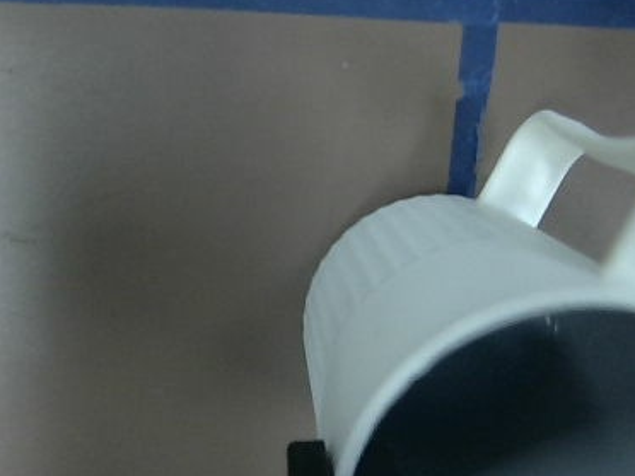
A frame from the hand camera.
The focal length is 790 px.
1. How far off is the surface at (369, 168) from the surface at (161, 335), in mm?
Approximately 79 millimetres.
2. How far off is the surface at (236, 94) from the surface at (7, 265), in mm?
Approximately 84 millimetres.
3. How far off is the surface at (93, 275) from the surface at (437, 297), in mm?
Approximately 113 millimetres.
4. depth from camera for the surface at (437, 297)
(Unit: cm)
Approximately 16.2 centimetres.
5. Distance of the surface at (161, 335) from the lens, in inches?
Approximately 9.3 inches.
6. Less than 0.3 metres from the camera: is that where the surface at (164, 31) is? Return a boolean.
True
